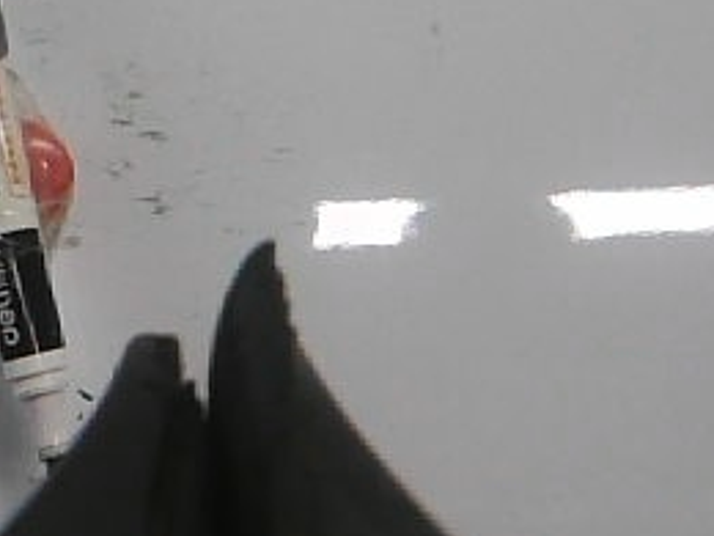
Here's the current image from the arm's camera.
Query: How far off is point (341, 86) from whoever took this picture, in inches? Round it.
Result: Close to 13 in.
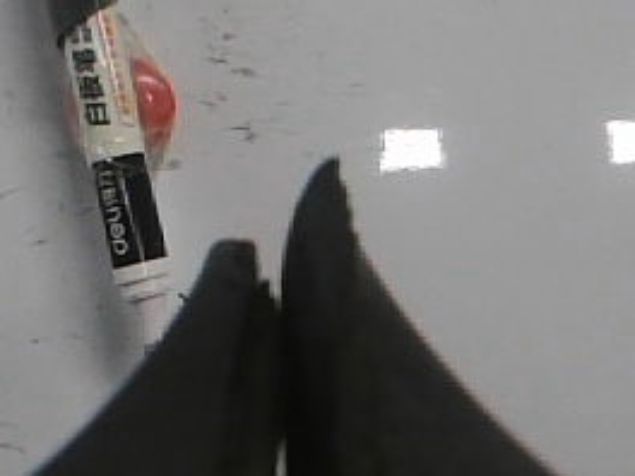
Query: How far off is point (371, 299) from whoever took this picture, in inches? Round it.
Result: Close to 4 in.
